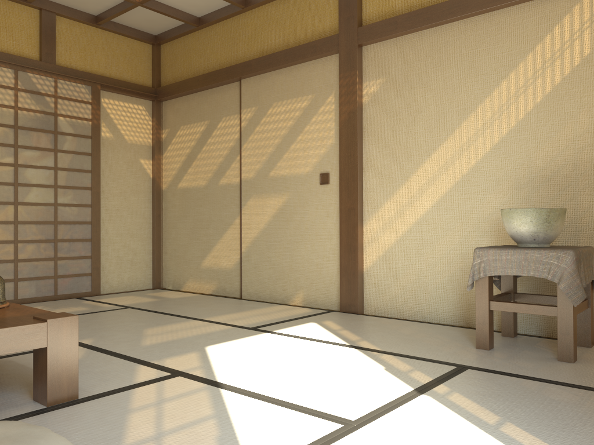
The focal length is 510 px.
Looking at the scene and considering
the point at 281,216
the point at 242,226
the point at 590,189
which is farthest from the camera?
the point at 242,226

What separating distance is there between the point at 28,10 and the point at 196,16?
1637 mm

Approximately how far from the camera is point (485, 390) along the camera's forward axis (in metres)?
2.24

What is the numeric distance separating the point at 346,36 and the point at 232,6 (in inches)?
60.8

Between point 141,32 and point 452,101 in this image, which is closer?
point 452,101

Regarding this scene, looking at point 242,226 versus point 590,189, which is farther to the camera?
point 242,226

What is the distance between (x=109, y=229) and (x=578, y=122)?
461 cm

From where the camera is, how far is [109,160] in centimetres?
569

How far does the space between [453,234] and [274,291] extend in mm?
1889

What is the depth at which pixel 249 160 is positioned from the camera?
5163mm

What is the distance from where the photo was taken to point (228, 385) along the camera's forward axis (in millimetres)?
2332

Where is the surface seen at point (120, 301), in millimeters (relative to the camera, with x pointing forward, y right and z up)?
(4977, -1703, -766)

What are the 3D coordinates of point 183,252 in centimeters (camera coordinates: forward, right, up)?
(589, -130, -34)

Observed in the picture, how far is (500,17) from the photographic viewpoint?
3.57 m

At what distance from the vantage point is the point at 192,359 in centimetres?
279

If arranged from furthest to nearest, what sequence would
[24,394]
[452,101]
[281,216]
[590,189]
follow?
[281,216], [452,101], [590,189], [24,394]

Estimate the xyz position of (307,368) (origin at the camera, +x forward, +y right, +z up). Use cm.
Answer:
(260, 5, -74)

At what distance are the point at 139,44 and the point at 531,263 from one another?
197 inches

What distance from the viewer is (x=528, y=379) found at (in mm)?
2394

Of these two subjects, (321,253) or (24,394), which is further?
(321,253)

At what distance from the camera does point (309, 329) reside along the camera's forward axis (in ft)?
11.8

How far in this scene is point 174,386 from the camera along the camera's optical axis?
2.32 meters

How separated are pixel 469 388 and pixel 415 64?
2609mm
